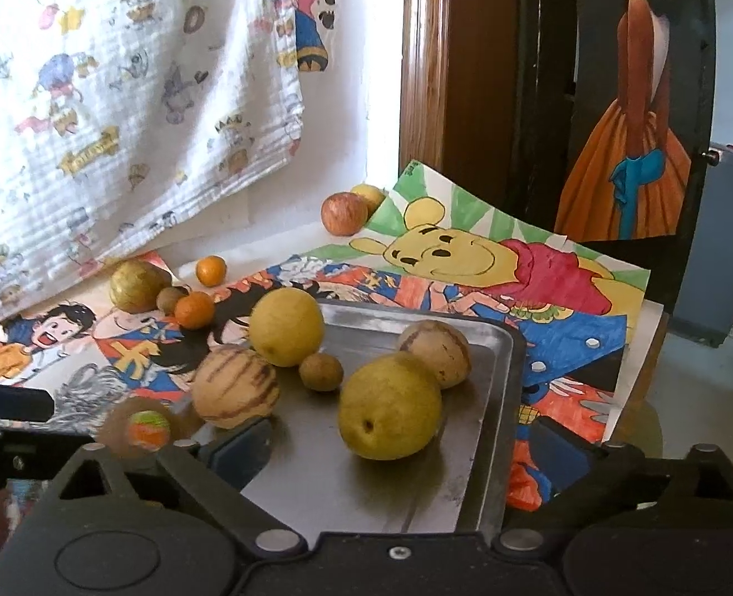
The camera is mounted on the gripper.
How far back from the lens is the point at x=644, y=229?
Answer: About 93.6 cm
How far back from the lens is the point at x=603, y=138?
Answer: About 75.6 cm
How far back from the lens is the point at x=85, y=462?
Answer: About 7.0 cm
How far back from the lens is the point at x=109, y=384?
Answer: About 27.5 cm
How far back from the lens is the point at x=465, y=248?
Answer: About 52.3 cm
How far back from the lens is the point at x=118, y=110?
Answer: About 34.3 cm
